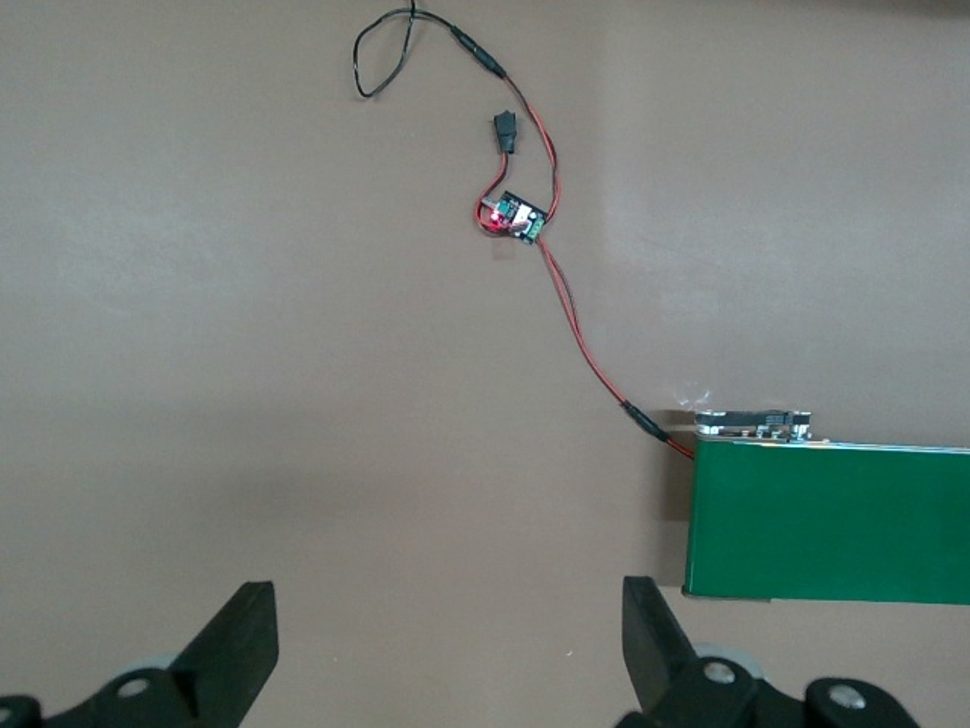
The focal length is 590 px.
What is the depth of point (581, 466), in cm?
61.1
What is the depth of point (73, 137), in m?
0.571
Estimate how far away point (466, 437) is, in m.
0.607
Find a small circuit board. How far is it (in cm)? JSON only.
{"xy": [517, 216], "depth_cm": 57.9}
